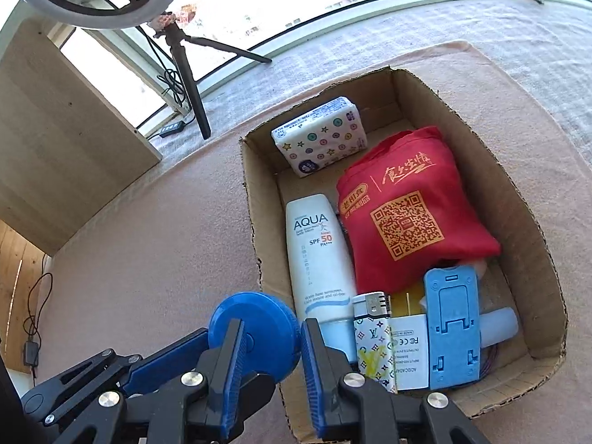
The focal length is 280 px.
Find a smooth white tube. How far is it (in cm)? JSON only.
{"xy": [319, 259], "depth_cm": 19.5}
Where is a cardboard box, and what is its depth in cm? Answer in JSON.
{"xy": [394, 101], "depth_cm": 21.9}
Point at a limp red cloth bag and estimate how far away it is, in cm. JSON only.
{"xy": [409, 216], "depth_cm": 15.3}
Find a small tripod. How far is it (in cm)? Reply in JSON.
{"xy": [175, 34], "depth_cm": 29.3}
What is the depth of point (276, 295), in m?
0.18
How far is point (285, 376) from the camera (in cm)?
11.9
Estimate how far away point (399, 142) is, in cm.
18.0
